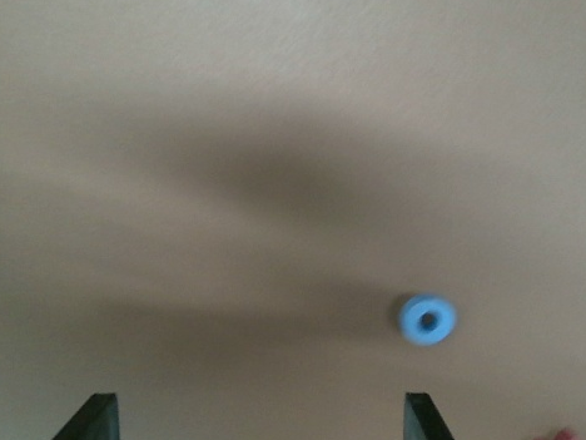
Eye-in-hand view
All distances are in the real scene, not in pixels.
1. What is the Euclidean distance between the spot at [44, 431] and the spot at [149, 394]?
6.2 centimetres
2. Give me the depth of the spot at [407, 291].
24.0 centimetres
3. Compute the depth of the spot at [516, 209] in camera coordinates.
23.0 centimetres
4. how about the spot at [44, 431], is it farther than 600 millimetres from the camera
no
